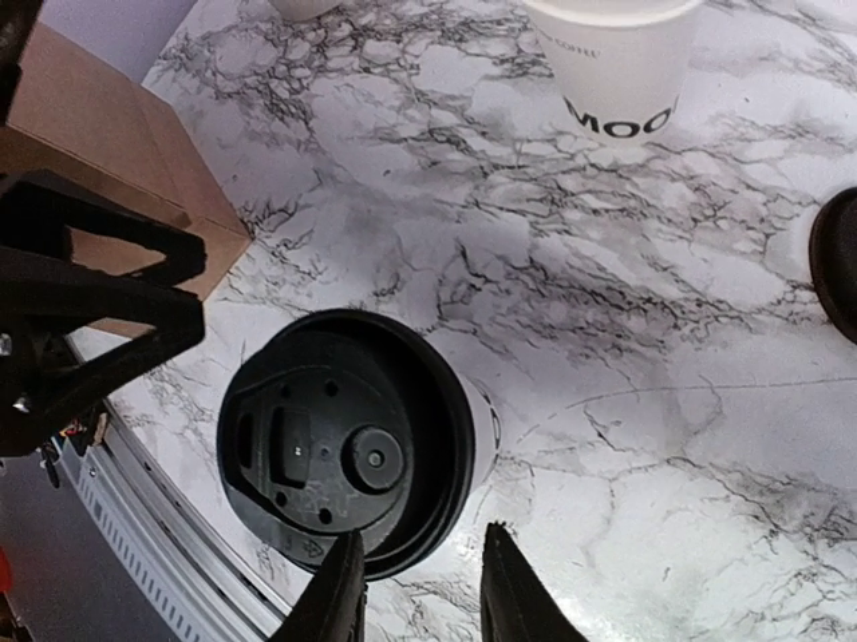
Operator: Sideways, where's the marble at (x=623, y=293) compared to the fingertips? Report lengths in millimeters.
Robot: 103 right
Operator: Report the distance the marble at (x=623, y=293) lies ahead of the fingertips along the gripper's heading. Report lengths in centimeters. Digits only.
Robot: 13.8
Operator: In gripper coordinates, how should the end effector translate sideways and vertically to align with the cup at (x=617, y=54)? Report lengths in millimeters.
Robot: 77 right; 114 up
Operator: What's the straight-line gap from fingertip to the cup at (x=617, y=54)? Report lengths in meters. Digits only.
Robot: 0.180
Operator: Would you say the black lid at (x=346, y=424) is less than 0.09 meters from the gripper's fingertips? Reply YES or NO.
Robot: YES.
